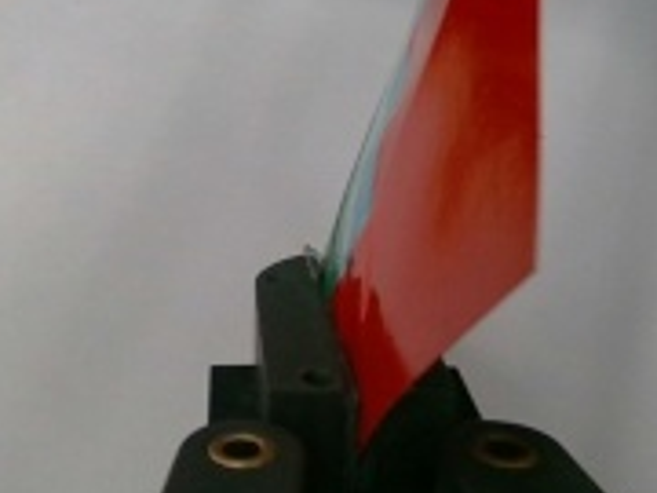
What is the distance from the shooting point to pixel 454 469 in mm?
75

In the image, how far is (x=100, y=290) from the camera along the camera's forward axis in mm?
335

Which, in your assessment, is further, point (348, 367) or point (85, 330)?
point (85, 330)

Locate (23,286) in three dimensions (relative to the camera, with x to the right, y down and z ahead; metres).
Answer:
(-0.136, 0.018, 0.340)

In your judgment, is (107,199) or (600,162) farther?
(107,199)

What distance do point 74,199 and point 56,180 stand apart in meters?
0.016

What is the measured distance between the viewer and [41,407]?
0.308m

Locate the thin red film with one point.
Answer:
(447, 184)

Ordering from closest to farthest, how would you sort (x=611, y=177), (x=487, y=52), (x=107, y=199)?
(x=487, y=52), (x=611, y=177), (x=107, y=199)

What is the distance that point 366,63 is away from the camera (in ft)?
1.273

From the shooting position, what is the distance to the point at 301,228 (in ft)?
1.118

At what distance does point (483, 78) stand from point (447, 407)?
0.116 ft

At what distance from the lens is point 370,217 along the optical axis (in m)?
0.090

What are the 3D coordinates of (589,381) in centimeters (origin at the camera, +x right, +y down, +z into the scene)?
(9.1, 4.8, 29.0)

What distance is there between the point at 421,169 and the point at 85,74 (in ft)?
1.197

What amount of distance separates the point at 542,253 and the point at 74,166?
0.217m

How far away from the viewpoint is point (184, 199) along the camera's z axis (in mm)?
357

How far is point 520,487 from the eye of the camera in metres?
0.072
